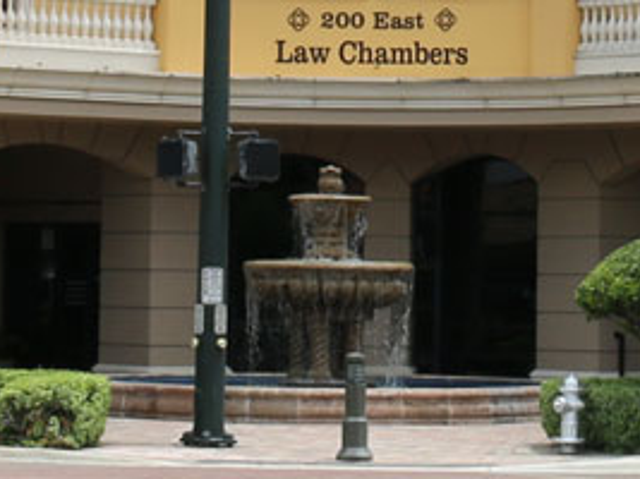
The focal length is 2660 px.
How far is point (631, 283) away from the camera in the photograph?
23275 mm

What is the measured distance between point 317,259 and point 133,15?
17.9 ft

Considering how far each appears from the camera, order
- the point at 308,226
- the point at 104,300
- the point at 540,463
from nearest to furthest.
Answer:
1. the point at 540,463
2. the point at 308,226
3. the point at 104,300

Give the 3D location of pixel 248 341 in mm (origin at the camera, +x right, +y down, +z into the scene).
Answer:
(-915, 1297, 33924)

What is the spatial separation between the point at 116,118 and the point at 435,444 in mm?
7886

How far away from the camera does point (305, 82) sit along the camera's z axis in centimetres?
3183

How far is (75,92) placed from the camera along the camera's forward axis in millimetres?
30764

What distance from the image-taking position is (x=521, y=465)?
22.1 metres

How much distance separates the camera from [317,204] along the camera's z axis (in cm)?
2774

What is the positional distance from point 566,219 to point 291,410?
269 inches

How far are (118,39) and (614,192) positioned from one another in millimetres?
6306

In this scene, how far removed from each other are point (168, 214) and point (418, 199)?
3272 mm

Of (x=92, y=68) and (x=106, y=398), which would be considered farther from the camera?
(x=92, y=68)

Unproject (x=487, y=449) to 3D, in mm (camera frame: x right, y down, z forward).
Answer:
(1533, 1916, 24308)

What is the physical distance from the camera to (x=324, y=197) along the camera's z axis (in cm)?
2771

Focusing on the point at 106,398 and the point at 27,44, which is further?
the point at 27,44

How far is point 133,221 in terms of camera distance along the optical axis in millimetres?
33195

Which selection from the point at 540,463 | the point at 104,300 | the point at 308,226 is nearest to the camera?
the point at 540,463

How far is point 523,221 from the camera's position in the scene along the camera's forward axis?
3397cm

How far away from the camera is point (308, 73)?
32.3 metres

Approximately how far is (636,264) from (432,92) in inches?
348

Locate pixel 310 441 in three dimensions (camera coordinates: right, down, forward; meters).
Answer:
(-0.09, 1.88, 24.79)

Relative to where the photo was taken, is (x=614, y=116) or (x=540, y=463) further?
(x=614, y=116)
